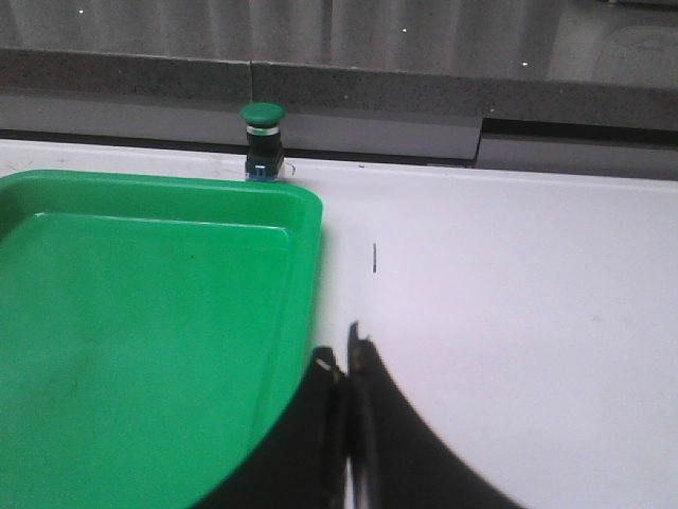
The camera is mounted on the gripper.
Is a leftward sweep from the image centre the one that risks meeting the green tray at [156, 294]?
Options: yes | no
Answer: yes
If a tag for the gripper must sit beside it facing the green cap at [265, 116], should it go on the gripper's right or left side?
Options: right | left
Answer: left
If a grasp were aimed at the exact centre of this view, on which side of the green tray at [156, 294] would the gripper close, right or left?
Options: left | right
Answer: right
If a wipe transition reveals the image starting from the right edge, is the gripper revealed after or before the green cap at [265, 116]?
Options: before | after
Answer: before
